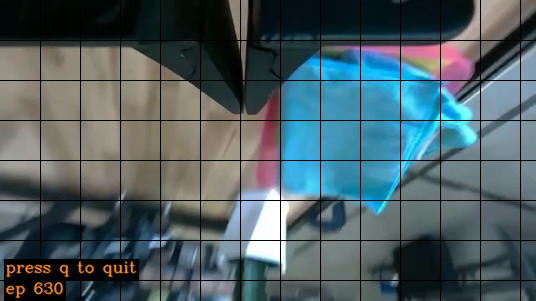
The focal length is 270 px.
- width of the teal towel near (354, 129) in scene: 18.2 centimeters
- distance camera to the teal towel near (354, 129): 27.3 centimeters
